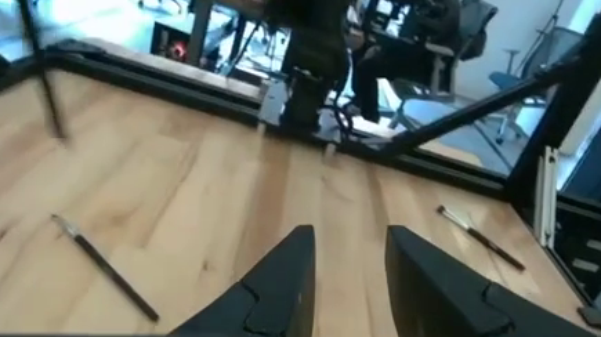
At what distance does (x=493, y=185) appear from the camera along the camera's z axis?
70.8 centimetres

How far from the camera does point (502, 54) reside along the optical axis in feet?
12.460

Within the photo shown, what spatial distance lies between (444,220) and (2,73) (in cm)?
57.9

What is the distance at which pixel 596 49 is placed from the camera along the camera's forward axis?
23.06 inches

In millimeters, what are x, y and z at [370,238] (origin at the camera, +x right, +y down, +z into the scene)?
(79, 78, 497)

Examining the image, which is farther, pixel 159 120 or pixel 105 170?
pixel 159 120

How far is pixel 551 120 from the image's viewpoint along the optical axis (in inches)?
25.09

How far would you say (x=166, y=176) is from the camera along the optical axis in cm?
48.7

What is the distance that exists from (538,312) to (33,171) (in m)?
0.460

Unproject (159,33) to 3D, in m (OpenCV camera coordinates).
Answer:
(-0.741, -0.709, 2.372)

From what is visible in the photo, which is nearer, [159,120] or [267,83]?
[159,120]

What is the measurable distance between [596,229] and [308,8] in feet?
2.326

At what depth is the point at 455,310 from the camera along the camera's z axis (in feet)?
0.218

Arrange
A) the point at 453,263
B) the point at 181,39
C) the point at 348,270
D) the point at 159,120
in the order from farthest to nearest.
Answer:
the point at 181,39, the point at 159,120, the point at 348,270, the point at 453,263

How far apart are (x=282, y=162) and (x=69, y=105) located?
0.274 meters

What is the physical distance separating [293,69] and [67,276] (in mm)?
420

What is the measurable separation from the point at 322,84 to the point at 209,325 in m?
0.611

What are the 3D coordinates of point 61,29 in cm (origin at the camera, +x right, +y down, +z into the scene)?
(-164.7, -95.8, 311.1)

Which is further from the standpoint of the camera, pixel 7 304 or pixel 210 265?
pixel 210 265

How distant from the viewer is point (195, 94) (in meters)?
0.669

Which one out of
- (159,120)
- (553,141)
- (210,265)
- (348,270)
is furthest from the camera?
(553,141)

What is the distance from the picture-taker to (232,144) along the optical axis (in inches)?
23.53

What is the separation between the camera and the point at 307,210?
0.508m
